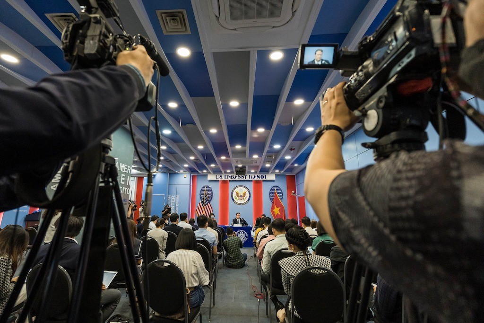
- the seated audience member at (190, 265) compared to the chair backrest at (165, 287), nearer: chair backrest
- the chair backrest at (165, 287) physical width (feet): 1.5
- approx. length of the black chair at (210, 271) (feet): 3.1
